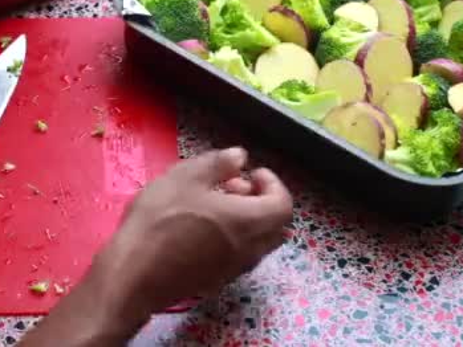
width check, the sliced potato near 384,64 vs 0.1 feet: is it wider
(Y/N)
Y
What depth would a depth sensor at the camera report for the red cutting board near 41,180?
4.1 feet
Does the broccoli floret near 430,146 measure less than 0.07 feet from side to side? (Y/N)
N
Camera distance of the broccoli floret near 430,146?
4.0 feet
